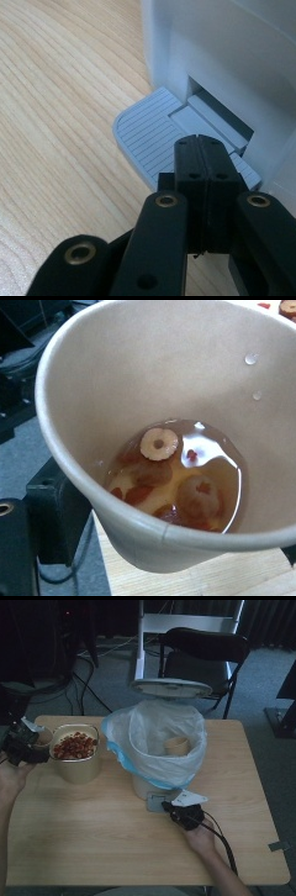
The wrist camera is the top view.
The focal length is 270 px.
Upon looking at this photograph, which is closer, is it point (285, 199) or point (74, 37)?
point (285, 199)

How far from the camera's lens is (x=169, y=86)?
14.2cm

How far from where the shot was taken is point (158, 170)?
0.111 metres

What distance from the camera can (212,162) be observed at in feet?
0.278

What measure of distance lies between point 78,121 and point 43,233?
60 millimetres

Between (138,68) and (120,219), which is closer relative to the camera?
(120,219)

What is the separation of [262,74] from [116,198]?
0.078 m

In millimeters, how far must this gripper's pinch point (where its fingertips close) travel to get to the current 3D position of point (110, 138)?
48

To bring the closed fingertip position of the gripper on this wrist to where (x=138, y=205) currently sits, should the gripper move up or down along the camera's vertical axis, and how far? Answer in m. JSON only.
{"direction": "down", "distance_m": 0.019}

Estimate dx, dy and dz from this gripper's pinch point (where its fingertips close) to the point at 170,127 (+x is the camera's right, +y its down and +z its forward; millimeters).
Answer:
(-7, -16, 17)

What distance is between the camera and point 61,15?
0.694ft

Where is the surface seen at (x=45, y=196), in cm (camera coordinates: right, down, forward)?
(-4.5, 2.1, 12.1)

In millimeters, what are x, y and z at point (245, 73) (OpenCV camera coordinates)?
(33, -25, 88)

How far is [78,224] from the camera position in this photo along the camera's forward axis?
0.114 m

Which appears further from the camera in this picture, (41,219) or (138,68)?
(138,68)

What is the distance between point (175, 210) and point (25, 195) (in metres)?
0.081

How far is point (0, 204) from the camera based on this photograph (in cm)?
12.0

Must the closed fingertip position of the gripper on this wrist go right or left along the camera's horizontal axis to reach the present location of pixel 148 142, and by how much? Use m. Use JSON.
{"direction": "left", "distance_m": 0.018}

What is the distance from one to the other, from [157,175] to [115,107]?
0.195ft

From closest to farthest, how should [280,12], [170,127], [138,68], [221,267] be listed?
[280,12]
[221,267]
[170,127]
[138,68]

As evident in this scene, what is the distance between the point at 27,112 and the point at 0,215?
5.8cm

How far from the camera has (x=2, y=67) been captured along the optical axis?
0.174m

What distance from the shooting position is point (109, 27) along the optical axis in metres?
0.203

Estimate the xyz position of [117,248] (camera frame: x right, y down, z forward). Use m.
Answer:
(-0.007, 0.025, 0.068)

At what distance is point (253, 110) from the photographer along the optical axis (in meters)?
0.097

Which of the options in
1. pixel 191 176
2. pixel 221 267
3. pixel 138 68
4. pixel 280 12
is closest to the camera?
pixel 280 12

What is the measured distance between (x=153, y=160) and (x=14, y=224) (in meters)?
0.063
